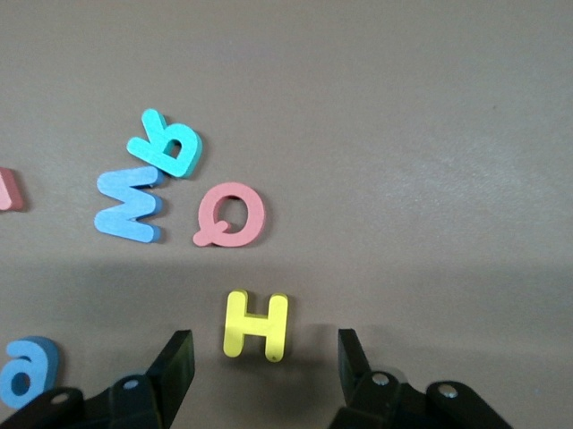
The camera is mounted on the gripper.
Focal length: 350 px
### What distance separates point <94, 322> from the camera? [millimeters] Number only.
179

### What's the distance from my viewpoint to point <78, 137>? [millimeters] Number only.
186

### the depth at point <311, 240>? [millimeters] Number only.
174

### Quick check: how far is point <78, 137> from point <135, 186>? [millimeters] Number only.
46

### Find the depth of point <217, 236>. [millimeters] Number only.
170

